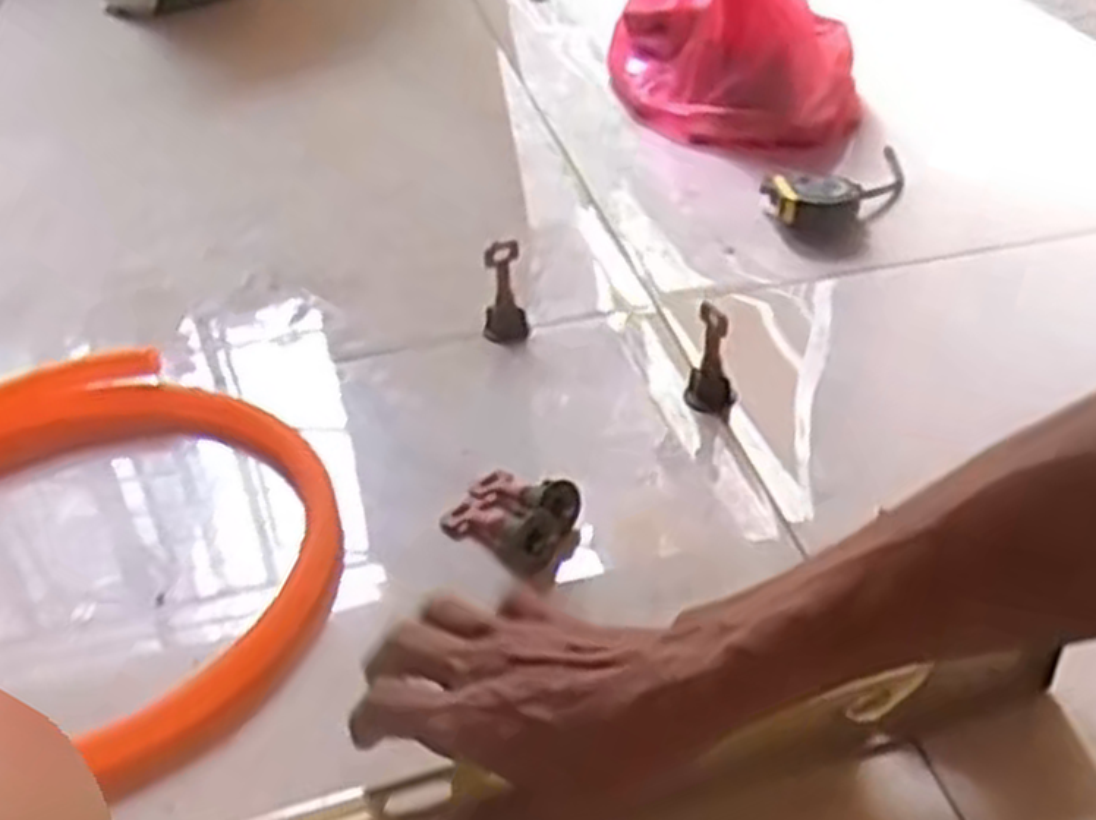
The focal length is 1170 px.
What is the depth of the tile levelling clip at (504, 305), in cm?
81.6
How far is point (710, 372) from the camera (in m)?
0.735
